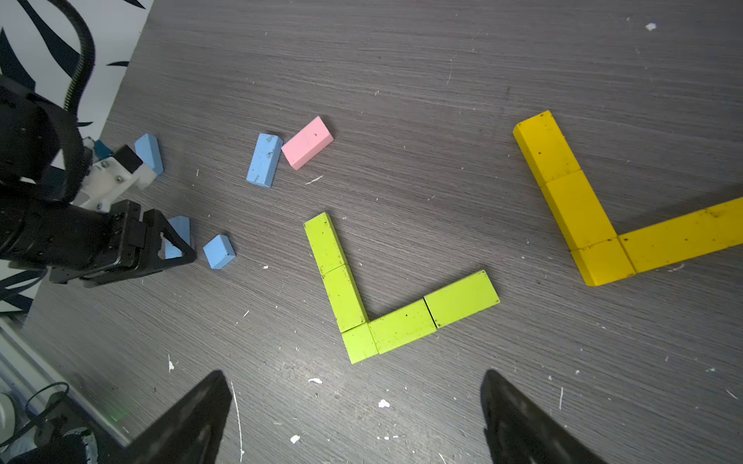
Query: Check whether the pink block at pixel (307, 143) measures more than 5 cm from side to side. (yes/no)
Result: no
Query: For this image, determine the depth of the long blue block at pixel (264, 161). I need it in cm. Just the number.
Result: 33.0
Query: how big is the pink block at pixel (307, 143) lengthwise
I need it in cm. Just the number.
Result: 6.1
